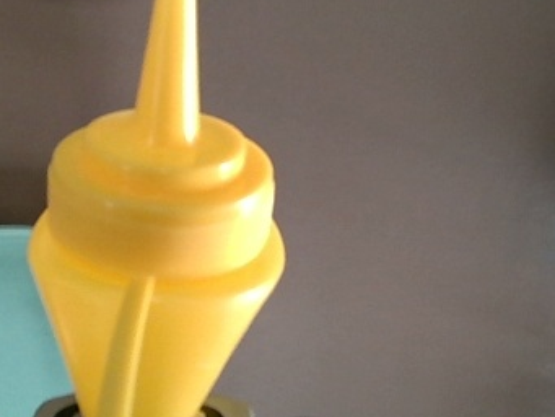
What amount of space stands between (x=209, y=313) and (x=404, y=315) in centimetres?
31.1

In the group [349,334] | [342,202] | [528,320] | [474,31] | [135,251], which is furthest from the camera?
[528,320]

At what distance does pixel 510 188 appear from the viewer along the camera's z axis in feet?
1.220

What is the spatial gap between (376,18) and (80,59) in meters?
0.143

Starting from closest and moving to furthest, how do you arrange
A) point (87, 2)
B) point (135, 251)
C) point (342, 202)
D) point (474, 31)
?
point (135, 251)
point (87, 2)
point (474, 31)
point (342, 202)

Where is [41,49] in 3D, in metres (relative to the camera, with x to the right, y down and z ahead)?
(-0.108, -0.072, 0.272)

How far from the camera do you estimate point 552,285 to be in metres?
0.415

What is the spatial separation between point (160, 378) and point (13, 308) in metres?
0.254

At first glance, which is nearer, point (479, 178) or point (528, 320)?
point (479, 178)

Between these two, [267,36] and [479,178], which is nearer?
[267,36]

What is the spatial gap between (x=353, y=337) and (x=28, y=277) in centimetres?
19.5

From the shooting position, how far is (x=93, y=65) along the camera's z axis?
0.282 meters

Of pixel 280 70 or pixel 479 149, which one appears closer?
pixel 280 70

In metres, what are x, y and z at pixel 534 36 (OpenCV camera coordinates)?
(0.130, -0.088, 0.330)

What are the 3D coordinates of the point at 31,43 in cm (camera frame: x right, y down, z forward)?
(-11.1, -7.5, 27.0)

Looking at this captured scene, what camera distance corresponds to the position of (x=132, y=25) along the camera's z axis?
27.7 centimetres

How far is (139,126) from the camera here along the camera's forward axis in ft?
0.352

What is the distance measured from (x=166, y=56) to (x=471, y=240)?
0.310 metres

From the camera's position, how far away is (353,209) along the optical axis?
35.4cm

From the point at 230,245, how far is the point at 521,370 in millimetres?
391

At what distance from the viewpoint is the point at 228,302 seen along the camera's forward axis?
103 mm

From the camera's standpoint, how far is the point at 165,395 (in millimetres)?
105

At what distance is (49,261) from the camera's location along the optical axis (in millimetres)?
103
